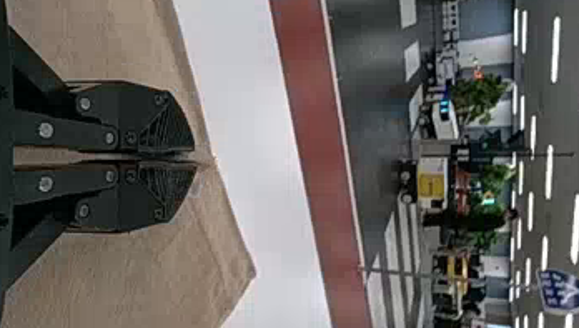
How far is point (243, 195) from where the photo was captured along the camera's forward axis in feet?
1.418

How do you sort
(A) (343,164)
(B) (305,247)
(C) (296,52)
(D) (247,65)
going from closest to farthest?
(D) (247,65) < (B) (305,247) < (C) (296,52) < (A) (343,164)

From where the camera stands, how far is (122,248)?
281 mm

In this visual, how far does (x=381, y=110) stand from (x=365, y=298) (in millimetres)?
2303

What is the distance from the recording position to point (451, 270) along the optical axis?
7653 millimetres

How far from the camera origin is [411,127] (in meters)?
6.715

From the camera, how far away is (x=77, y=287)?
9.94 inches

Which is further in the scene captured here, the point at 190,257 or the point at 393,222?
the point at 393,222

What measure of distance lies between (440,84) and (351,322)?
23.394ft

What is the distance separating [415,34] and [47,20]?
26.356 feet

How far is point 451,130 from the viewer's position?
6729mm

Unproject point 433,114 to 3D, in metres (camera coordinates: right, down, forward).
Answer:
(2.909, -1.007, 7.054)

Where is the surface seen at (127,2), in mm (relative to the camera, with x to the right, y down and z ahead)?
(-126, -126, 285)

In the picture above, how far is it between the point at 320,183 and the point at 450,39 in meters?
13.178

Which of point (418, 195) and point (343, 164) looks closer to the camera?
point (343, 164)

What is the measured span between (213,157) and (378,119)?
4.307 m

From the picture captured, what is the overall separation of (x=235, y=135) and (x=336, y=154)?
9.104 feet

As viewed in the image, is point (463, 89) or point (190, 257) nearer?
point (190, 257)

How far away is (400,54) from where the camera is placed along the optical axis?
19.070ft

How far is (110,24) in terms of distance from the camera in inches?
10.75

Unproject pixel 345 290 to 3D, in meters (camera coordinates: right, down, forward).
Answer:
(0.520, 1.168, 3.319)

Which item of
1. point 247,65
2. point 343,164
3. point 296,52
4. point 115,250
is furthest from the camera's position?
point 343,164

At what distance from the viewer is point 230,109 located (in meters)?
0.411
